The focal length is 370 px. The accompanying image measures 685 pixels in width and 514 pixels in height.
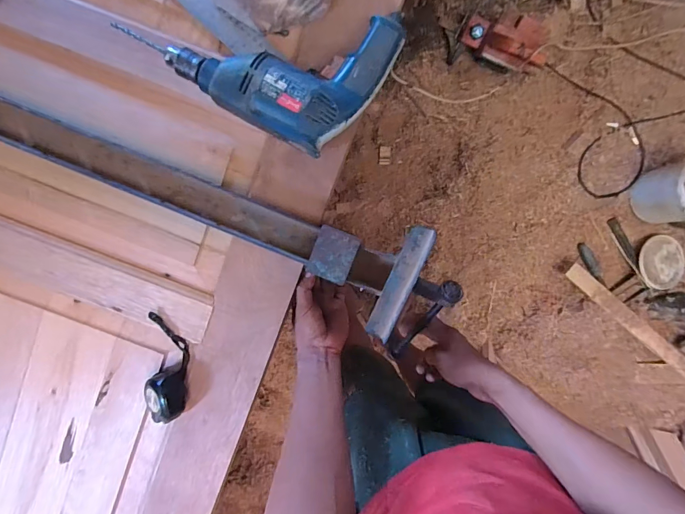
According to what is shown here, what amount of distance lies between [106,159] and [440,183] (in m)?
1.043

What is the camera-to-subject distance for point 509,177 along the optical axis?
1282 millimetres

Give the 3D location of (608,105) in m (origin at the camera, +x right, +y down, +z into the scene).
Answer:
(0.915, -0.521, 1.267)

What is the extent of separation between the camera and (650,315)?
134.2 centimetres

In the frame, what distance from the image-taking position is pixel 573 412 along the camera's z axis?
1423mm

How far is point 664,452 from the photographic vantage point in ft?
4.406

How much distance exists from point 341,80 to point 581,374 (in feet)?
4.741

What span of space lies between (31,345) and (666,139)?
1859 millimetres

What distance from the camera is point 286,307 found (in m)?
0.503

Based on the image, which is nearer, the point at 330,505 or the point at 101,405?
the point at 330,505

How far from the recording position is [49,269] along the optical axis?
530mm

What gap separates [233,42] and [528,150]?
3.670 ft

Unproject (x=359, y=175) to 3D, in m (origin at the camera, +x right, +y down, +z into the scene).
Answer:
(0.060, -0.286, 1.310)

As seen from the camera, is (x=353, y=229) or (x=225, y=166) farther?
(x=353, y=229)

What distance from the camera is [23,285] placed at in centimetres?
53.4

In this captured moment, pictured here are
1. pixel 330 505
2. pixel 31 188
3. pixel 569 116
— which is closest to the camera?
pixel 330 505

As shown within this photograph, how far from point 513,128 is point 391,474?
3.809 feet

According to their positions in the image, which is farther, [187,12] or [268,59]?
[187,12]

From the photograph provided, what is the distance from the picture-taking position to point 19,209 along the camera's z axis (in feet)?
1.714

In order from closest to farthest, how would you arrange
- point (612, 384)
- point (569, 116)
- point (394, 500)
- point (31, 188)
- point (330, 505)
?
point (330, 505)
point (394, 500)
point (31, 188)
point (569, 116)
point (612, 384)

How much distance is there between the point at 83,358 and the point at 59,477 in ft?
0.646

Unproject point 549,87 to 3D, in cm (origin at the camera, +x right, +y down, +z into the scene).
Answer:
(69.5, -57.0, 124.0)

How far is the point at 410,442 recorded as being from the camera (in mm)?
544
